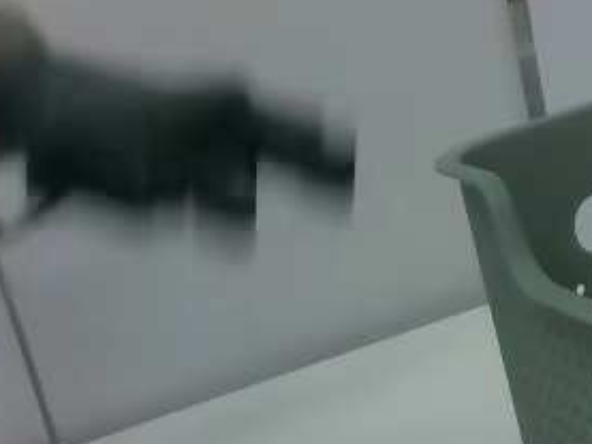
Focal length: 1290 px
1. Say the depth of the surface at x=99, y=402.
35.8 inches from the camera.
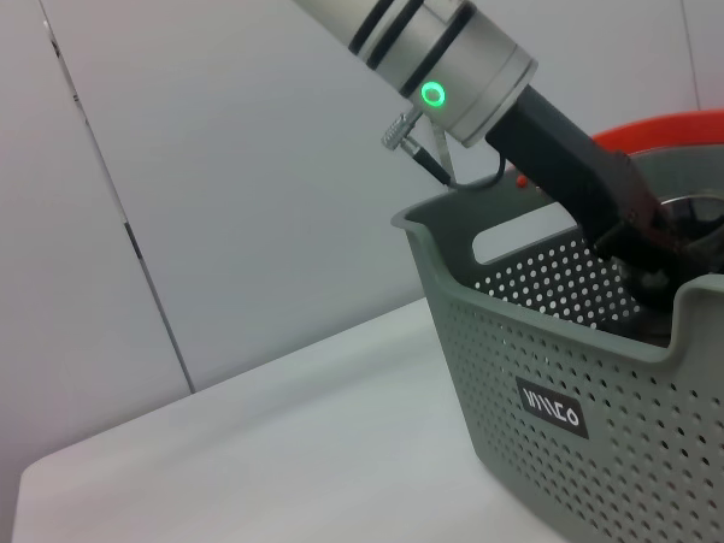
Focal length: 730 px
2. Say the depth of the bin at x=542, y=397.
15.5 inches from the camera.
